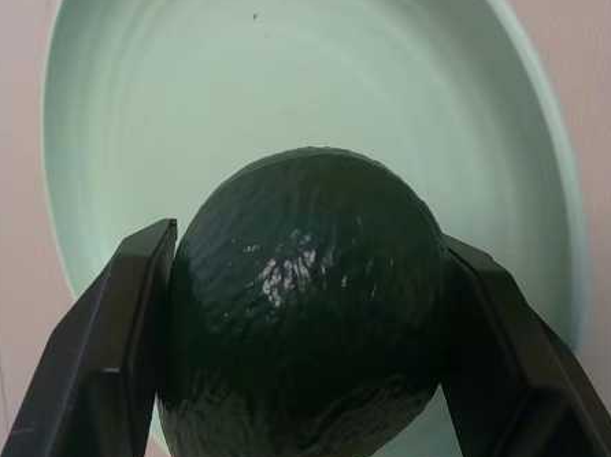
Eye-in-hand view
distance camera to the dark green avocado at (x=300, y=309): 8.7 cm
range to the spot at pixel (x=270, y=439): 9.3 cm
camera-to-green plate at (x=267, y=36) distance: 15.0 cm
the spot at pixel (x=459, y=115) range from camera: 12.5 cm
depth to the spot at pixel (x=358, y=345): 8.8 cm
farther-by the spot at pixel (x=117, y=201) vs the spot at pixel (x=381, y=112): 7.4 cm
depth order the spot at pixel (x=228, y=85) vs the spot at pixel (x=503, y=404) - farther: the spot at pixel (x=228, y=85)
